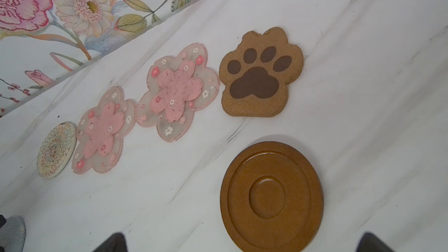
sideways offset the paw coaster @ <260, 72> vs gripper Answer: Probably 3.0 centimeters right.
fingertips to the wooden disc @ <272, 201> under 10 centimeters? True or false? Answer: false
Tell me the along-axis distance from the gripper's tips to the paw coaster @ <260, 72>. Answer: The paw coaster @ <260, 72> is 23.2 centimeters ahead.
